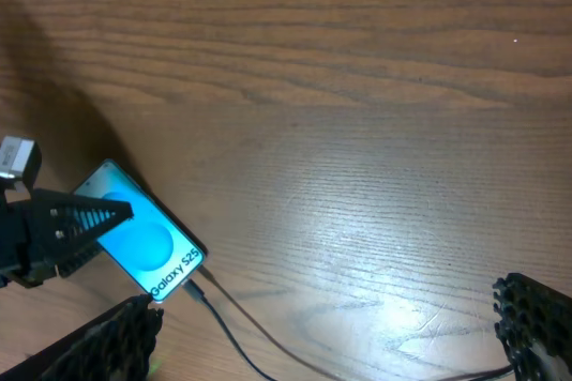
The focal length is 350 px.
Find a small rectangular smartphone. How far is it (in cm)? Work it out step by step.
Location: (157, 252)
Opposite edges: (109, 255), (161, 203)
Size in the image = sqrt((161 - 109)**2 + (255 - 203)**2) = 74 px
Physical size ~ 7.2 cm
Distance from the camera = focal length * physical size / size in the image = 350 * 7.2 / 74 = 34.1 cm
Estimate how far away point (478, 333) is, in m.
0.299
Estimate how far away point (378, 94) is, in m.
0.266
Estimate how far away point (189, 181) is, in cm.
34.1
